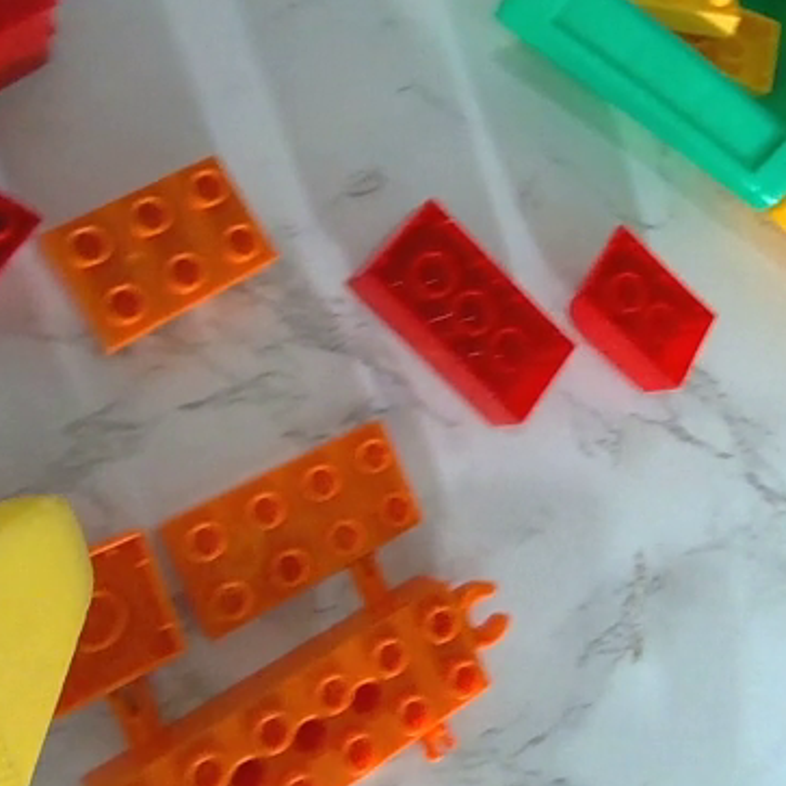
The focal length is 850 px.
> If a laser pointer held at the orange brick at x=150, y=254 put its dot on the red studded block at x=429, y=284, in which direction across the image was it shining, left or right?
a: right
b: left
a
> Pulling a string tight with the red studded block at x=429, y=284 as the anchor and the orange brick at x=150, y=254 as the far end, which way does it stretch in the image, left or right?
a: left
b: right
a
